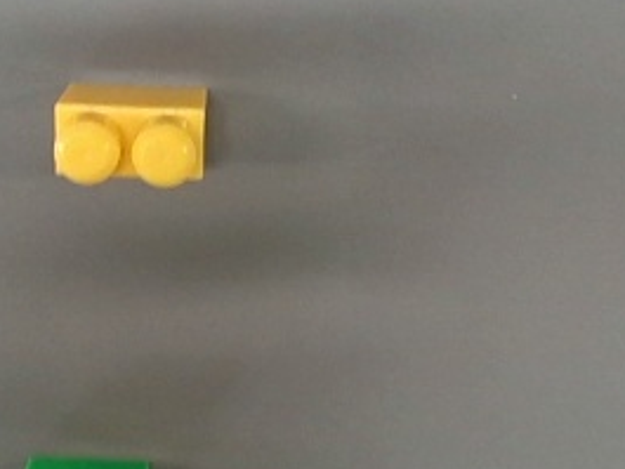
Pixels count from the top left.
- Were the yellow block near (114, 130) exchanged with an item placed at the very middle of the picture, in which direction, left or right, would the item be carried? Format: JSON
- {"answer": "left"}
- Say someone nudges the yellow block near (114, 130) straight toward the middle of the picture. Would it slide left or right? Format: JSON
- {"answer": "right"}
